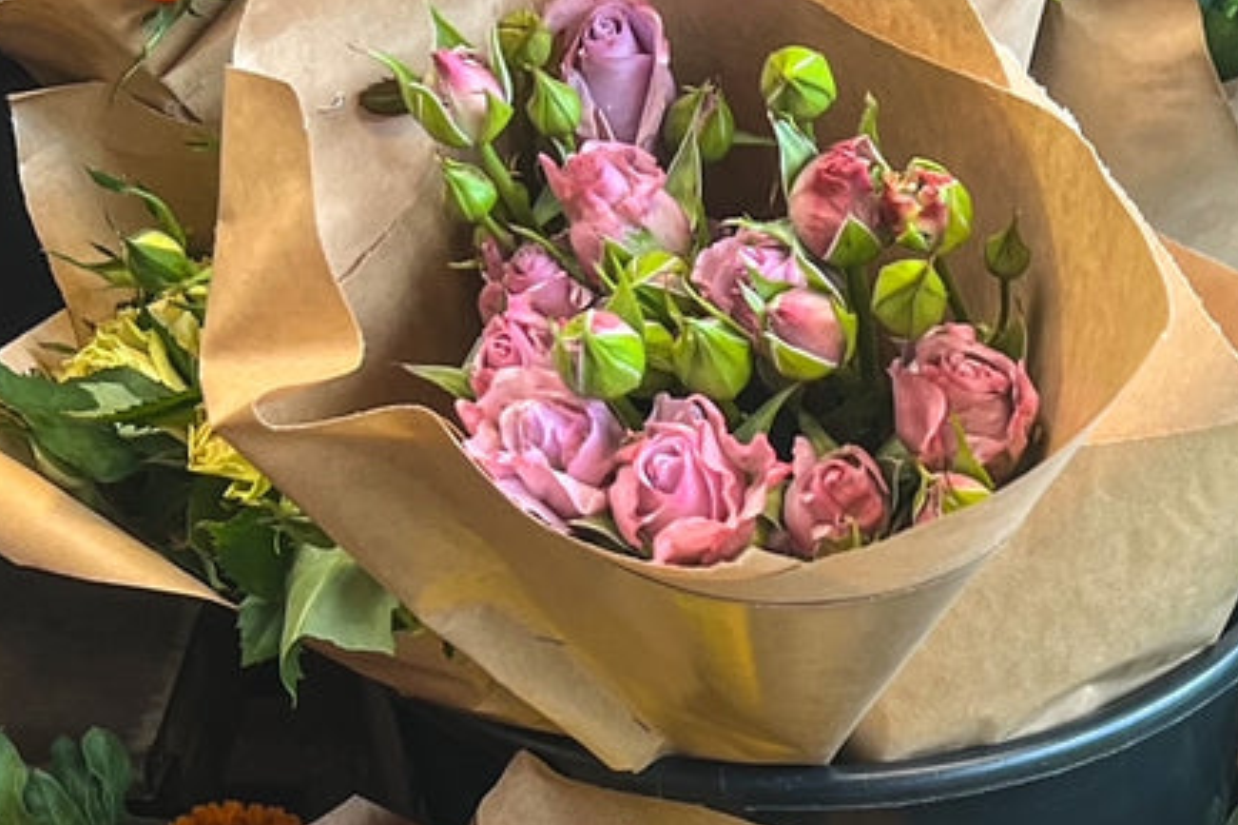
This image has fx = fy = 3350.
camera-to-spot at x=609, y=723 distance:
87 centimetres
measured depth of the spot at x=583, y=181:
86 centimetres
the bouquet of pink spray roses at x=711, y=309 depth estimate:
84 centimetres
